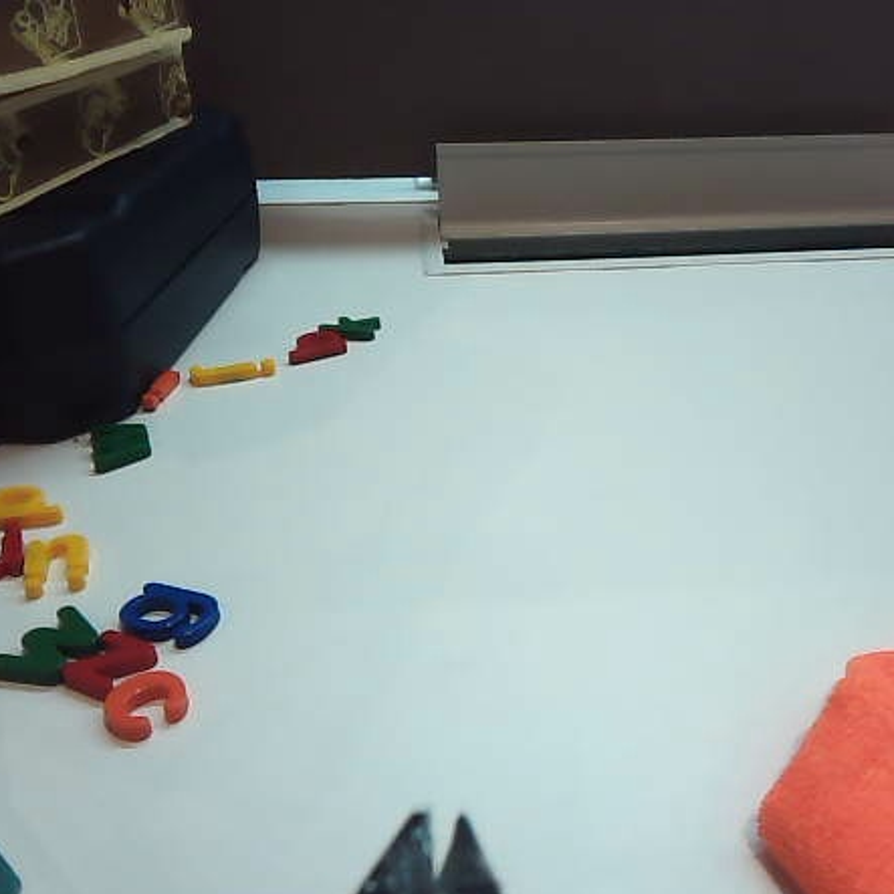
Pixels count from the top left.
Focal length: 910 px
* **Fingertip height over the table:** 0.132 m
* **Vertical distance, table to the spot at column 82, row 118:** 0.114 m
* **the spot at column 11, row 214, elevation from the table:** 0.089 m
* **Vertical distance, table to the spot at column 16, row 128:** 0.119 m
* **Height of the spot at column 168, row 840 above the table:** 0.000 m
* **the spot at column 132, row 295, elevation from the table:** 0.053 m
